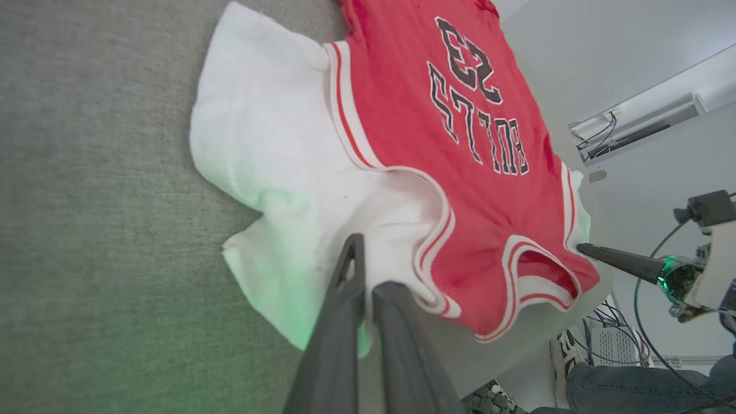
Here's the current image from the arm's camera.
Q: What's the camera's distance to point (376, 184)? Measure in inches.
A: I'd estimate 5.5 in.
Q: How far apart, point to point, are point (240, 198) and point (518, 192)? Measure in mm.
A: Looks like 245 mm.
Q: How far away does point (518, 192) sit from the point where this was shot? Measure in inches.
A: The depth is 10.4 in.
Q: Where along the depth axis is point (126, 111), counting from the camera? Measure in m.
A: 0.101 m, roughly.
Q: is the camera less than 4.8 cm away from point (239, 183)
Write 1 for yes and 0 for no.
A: 0
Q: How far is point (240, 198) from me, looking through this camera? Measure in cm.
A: About 11.1 cm.
